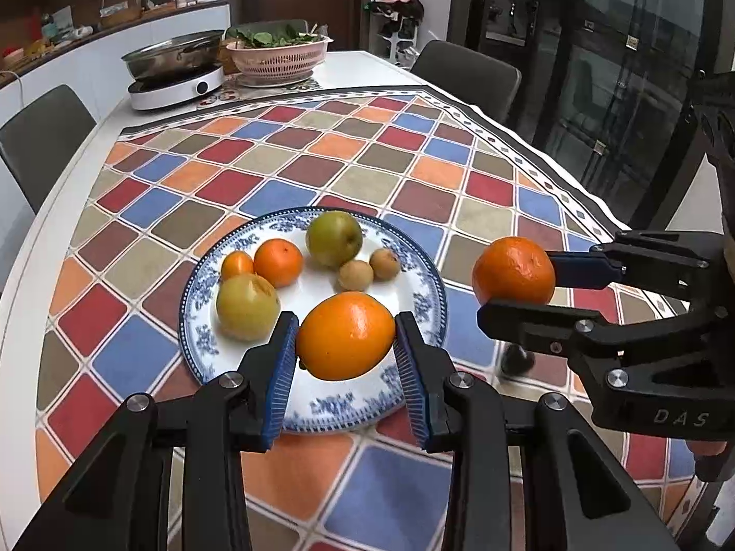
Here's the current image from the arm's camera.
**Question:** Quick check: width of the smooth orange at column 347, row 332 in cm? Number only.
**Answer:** 3.5

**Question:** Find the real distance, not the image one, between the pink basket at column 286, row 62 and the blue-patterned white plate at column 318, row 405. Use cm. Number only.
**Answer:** 66.5

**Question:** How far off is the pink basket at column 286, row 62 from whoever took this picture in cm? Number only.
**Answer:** 61.8

